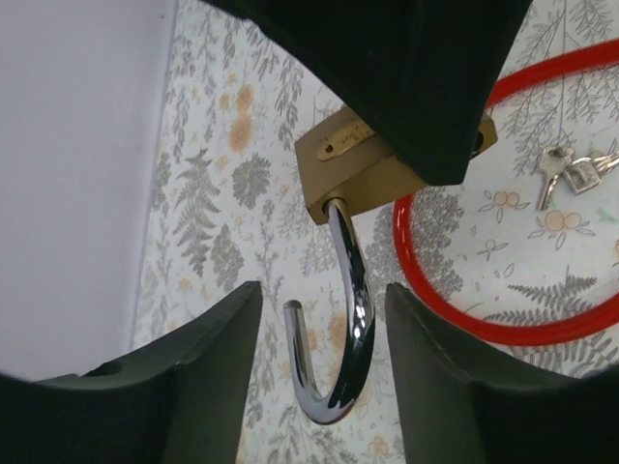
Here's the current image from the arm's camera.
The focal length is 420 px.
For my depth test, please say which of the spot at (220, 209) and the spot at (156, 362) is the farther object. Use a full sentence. Comparing how far the spot at (220, 209) and the spot at (156, 362) are from the camera, the farther is the spot at (220, 209).
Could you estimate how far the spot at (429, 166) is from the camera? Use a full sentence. The depth of the spot at (429, 166) is 12.3 centimetres.
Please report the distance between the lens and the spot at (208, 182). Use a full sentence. The picture puts the spot at (208, 182) at a depth of 50.0 centimetres.
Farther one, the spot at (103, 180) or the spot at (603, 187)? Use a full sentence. Of the spot at (103, 180) and the spot at (603, 187), the more distant from the viewpoint is the spot at (103, 180).
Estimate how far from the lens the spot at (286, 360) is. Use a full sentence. Along the camera's viewing axis, the spot at (286, 360) is 38.7 centimetres out.
